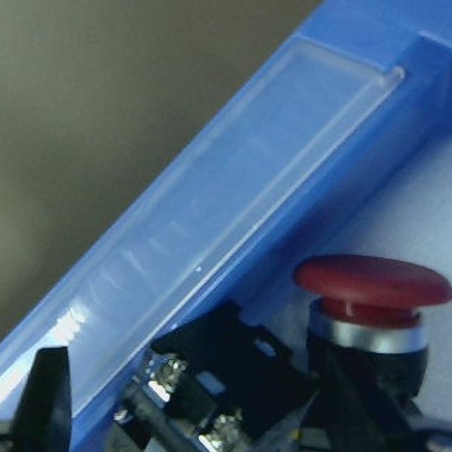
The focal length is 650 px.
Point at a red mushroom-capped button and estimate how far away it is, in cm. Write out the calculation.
Location: (366, 291)
Edges: (296, 282), (449, 301)
Span in pixels = √((449 - 296)² + (301 - 282)²) = 154 px
Real span ≈ 3.7 cm
Distance from the camera = focal length · real span / span in pixels = 650 · 3.7 / 154 = 15.6 cm
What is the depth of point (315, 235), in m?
0.184
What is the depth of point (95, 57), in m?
0.227
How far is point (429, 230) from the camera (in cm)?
19.8
